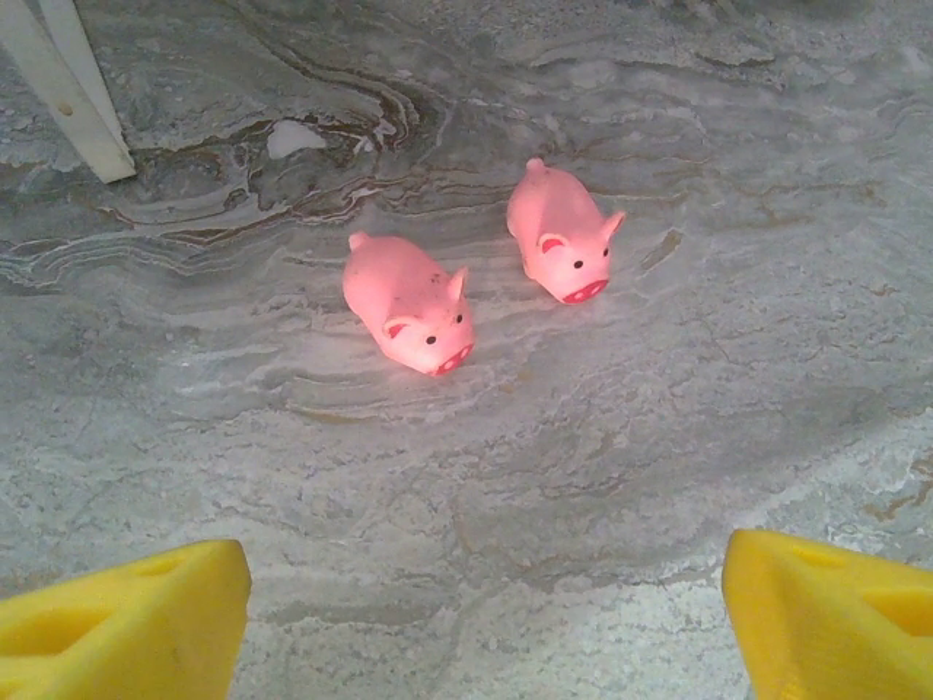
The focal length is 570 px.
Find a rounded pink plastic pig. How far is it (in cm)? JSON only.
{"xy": [410, 305], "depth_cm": 16.9}
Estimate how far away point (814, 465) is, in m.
0.19
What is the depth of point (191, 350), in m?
0.18
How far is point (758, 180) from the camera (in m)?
0.24
